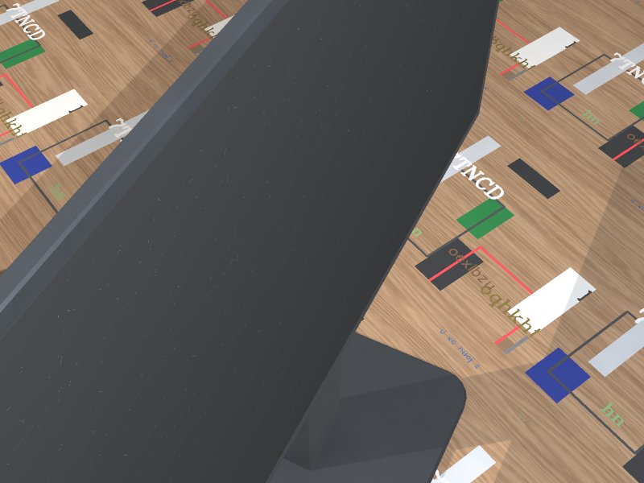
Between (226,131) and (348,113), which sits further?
(348,113)

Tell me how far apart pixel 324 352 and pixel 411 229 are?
0.158 metres

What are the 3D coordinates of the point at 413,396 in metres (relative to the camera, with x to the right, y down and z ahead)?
(0.078, 0.133, 0.775)

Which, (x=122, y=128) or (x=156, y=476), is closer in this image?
(x=156, y=476)

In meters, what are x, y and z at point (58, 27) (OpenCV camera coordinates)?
(-0.321, -0.260, 1.102)

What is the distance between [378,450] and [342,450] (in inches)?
1.17

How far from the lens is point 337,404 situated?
0.739 m

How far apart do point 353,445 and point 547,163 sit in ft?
1.280

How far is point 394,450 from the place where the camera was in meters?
0.744

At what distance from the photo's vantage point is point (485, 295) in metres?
0.852

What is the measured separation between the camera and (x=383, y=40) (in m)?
0.471

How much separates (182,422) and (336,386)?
12.62 inches

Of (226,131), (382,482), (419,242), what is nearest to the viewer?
(226,131)

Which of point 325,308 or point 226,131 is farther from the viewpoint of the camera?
point 325,308

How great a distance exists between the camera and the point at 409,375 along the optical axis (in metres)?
0.788

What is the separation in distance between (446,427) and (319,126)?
0.404 m

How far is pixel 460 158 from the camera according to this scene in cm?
96.3

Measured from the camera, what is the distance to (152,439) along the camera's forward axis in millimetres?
378

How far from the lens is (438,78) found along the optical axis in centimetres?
61.0

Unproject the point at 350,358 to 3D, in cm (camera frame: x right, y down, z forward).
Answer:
(2.5, 10.3, 79.8)

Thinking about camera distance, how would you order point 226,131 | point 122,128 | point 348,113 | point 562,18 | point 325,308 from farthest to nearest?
1. point 562,18
2. point 122,128
3. point 325,308
4. point 348,113
5. point 226,131

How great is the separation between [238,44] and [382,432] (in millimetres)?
496

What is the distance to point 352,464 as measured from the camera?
736 millimetres
